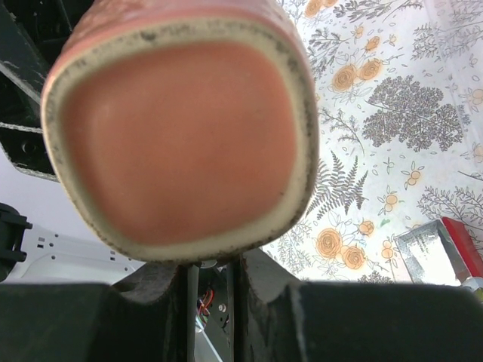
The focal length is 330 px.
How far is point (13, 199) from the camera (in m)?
0.75
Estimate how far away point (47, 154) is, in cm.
15.3
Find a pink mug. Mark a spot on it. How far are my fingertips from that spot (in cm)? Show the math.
Where the fingertips would meet: at (213, 224), depth ≈ 14.9 cm
Pink mug: at (179, 103), depth ≈ 7.6 cm
Ahead = object depth − fingertip depth = 7.6 − 14.9 = -7.3 cm
Right of the fingertips ≈ -0.7 cm
Down from the fingertips ≈ -3.7 cm
Distance = √(ahead² + right² + down²) = √((-7.3)² + (-0.7)² + (-3.7)²) = 8.2 cm
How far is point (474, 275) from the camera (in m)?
0.26
